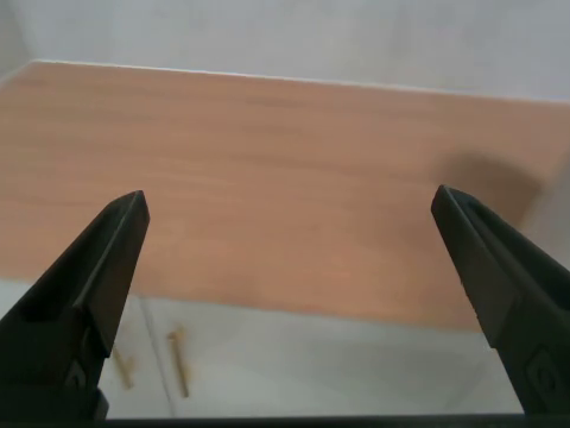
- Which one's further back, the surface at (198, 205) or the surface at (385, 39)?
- The surface at (385, 39), it's more distant.
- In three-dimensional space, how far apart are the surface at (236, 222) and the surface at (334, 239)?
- My estimate is 120 mm.
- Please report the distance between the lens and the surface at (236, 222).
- Its depth is about 473 mm.
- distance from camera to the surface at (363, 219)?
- Estimated at 498 mm.
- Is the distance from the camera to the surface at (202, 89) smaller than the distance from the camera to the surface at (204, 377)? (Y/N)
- N
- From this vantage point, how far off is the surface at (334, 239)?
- Close to 465 mm.
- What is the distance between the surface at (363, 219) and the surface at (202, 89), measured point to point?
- roughly 456 mm
